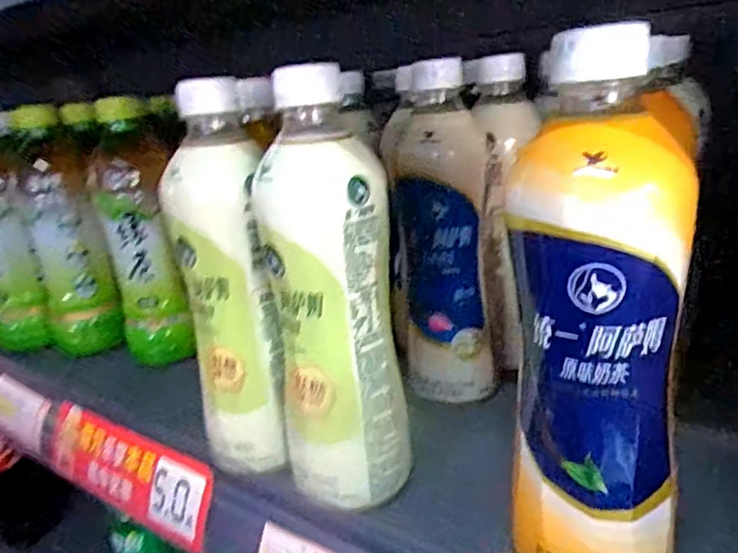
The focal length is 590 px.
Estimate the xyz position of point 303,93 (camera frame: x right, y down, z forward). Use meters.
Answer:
(-0.029, -0.081, 0.259)

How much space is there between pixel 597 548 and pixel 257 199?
0.659 feet

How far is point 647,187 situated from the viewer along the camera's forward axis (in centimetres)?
19.6

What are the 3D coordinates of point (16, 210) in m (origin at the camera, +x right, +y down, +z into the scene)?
(-0.309, -0.058, 0.513)

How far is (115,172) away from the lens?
45.5 centimetres

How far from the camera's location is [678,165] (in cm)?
19.5

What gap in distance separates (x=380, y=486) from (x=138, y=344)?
10.91 inches

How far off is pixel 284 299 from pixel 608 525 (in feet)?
0.542

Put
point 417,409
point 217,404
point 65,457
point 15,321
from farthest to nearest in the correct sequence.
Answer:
point 15,321, point 65,457, point 417,409, point 217,404

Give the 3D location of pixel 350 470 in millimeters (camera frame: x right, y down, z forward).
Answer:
(-9, 98, 295)

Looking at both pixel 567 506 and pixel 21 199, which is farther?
pixel 21 199

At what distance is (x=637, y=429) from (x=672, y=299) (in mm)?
49

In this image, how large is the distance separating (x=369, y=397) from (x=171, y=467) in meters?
0.162

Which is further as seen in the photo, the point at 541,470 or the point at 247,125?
the point at 247,125

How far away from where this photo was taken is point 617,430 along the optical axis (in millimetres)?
211

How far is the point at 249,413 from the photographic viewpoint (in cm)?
32.9

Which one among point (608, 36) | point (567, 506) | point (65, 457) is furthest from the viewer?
point (65, 457)

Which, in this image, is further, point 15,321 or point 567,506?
point 15,321

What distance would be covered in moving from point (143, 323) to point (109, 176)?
0.406 ft

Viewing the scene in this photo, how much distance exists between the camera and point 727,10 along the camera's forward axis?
39.4 centimetres

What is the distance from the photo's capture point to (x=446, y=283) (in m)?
0.364

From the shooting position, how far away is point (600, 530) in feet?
0.719

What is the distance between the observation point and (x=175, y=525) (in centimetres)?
35.6
